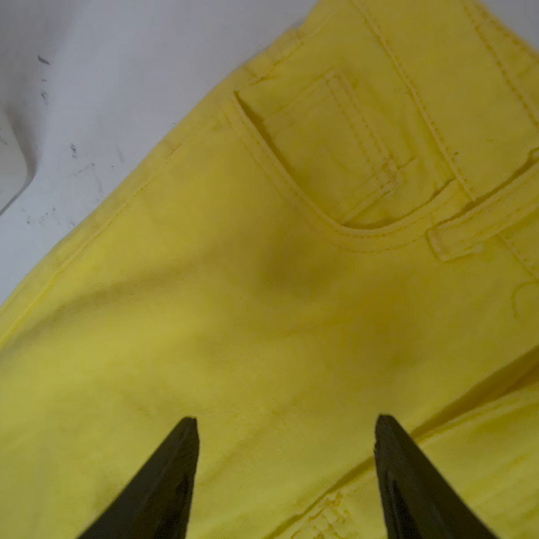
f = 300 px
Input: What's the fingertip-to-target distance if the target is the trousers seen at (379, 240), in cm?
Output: roughly 8.3 centimeters
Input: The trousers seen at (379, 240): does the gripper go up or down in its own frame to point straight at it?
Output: up
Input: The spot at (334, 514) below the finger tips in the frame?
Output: yes
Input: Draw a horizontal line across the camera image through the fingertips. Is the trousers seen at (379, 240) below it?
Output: no
